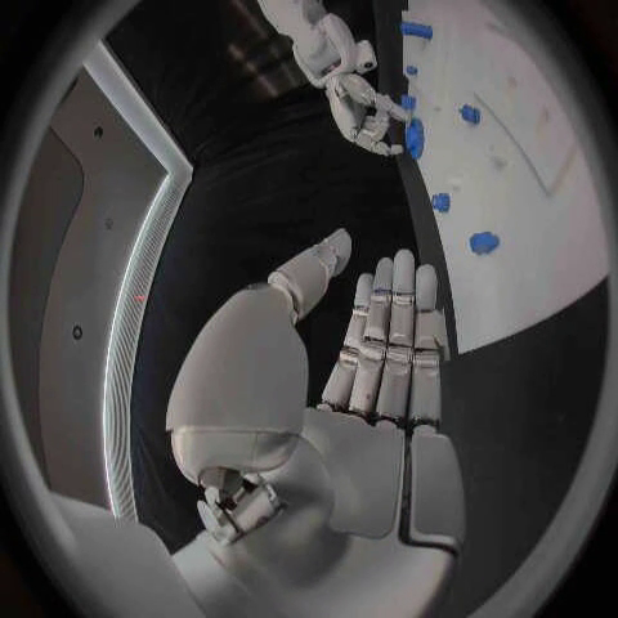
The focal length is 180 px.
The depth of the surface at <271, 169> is 98cm.
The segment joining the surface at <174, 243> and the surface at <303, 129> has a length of 124cm.
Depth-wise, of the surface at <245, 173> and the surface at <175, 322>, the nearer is the surface at <175, 322>.
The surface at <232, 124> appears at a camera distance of 112cm.
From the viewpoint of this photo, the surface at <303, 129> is 103cm away.
